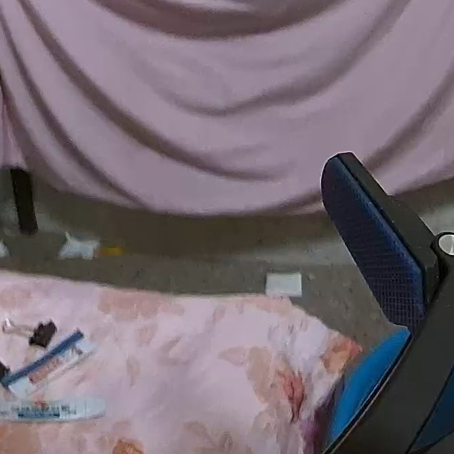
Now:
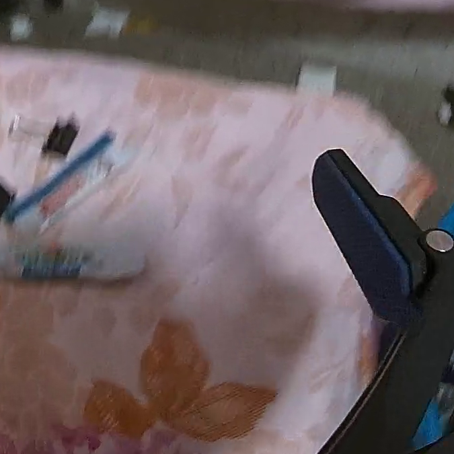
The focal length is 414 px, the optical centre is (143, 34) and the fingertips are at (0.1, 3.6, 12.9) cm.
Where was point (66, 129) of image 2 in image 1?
[46, 329]
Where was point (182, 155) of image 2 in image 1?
[134, 344]
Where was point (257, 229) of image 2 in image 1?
[188, 386]
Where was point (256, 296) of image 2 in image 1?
[186, 425]
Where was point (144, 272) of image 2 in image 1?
[106, 414]
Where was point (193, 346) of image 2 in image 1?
out of view
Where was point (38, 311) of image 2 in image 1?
[29, 438]
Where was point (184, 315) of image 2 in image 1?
[135, 438]
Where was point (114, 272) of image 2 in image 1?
[84, 415]
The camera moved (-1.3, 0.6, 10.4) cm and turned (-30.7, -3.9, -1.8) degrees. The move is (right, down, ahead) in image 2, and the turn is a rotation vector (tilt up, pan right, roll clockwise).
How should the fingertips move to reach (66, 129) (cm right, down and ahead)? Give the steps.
Same point in image 1: (46, 329)
Lens distortion: too large to triangulate
Depth by eye ≈ 25.0 cm
Right of the camera ≈ -4.8 cm
Down from the camera ≈ 5.9 cm
Offset = (right, down, depth) − fingertips = (-4.8, 5.9, 25.0) − (0.1, 3.6, 12.9) = (-4.9, 2.3, 12.1) cm
Would closing now pinch that exact spot? no
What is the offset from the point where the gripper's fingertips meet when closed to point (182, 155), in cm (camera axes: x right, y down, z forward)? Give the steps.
Same point in image 1: (134, 344)
Lens distortion: too large to triangulate
Depth by eye ≈ 22.3 cm
Right of the camera ≈ 2.2 cm
Down from the camera ≈ 6.8 cm
Offset = (right, down, depth) − fingertips = (2.2, 6.8, 22.3) − (0.1, 3.6, 12.9) = (2.1, 3.2, 9.4) cm
Would closing now pinch that exact spot? no
